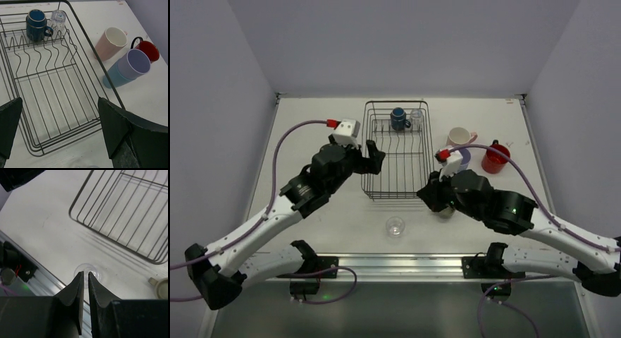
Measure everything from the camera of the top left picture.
which one closer to camera, the lavender cup located at [136, 63] or the red mug located at [147, 49]? Answer in a sentence.
The lavender cup is the nearer one.
Is the lavender cup located at [136, 63]'s width under 4cm? Return a boolean.
false
